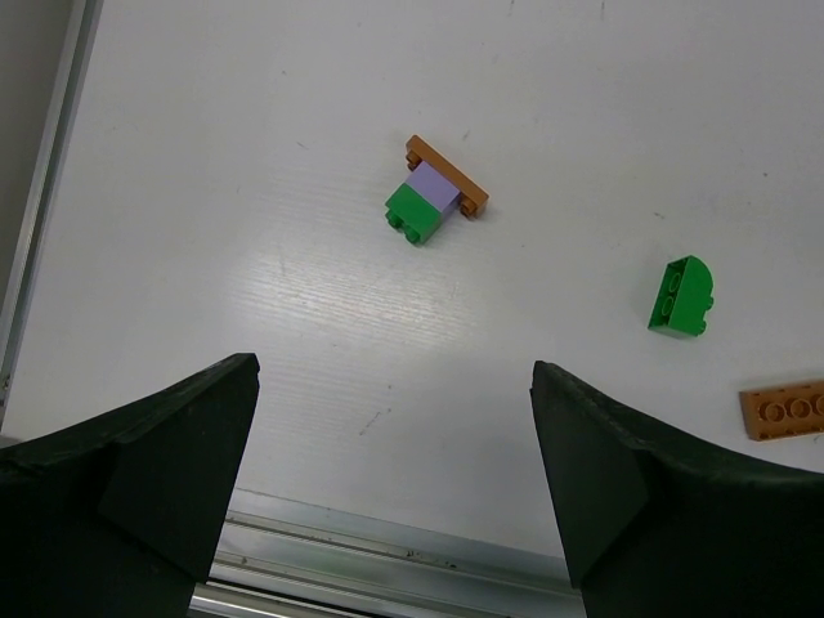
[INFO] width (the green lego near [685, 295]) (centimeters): 3.2
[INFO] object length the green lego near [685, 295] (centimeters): 4.9
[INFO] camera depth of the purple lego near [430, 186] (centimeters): 32.1
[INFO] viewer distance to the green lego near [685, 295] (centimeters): 30.8
